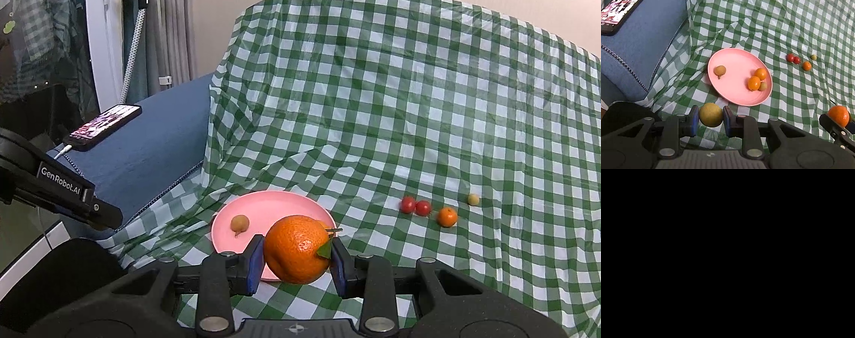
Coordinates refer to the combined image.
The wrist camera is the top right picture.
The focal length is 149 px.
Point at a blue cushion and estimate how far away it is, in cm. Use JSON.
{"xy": [635, 39], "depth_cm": 26.1}
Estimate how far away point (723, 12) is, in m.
0.588
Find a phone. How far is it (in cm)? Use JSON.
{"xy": [616, 12], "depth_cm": 24.7}
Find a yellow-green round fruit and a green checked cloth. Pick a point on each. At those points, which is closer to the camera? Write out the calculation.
Yellow-green round fruit: at (710, 114), depth ≈ 12.8 cm
Green checked cloth: at (775, 9), depth ≈ 59.6 cm
Compare the depths: 12.8 < 59.6
Closer: yellow-green round fruit
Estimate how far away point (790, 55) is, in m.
0.531
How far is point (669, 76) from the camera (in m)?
0.355
